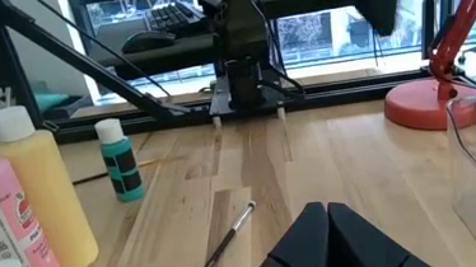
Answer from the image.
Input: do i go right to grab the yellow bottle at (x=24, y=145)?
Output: No
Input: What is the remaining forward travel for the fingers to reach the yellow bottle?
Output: Approx. 8.8 inches
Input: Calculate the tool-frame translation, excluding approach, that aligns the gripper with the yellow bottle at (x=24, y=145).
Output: Left 9.2 inches / down 2.5 inches
